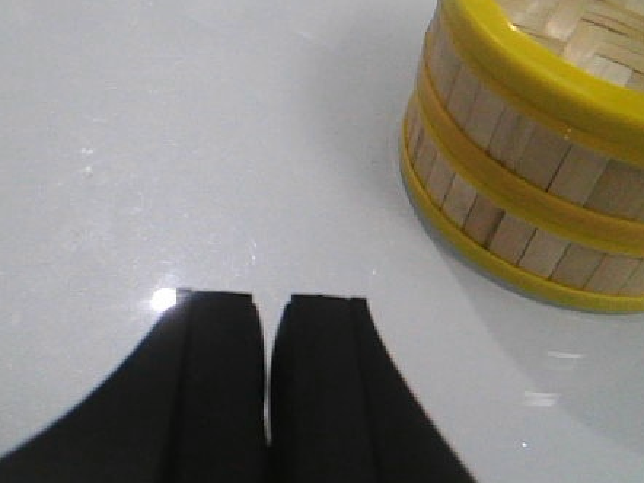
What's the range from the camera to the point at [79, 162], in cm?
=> 44.4 cm
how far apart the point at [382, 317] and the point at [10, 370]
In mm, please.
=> 196 mm
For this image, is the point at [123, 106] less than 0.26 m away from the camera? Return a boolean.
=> False
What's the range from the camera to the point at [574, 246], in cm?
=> 38.2 cm
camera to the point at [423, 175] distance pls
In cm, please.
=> 43.6 cm
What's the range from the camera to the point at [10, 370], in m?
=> 0.358 m
